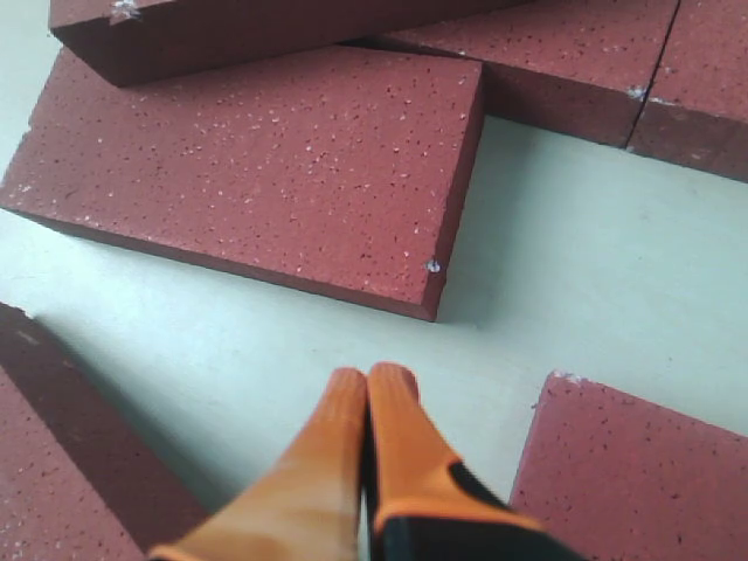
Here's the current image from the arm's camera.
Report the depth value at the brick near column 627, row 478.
21.0 centimetres, roughly.
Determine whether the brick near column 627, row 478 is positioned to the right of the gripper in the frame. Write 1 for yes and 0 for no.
1
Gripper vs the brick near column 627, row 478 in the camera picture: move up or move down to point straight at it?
Nudge it down.
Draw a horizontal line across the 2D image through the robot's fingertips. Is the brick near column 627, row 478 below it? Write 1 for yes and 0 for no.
1.
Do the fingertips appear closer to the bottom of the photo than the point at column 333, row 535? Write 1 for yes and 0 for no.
0.
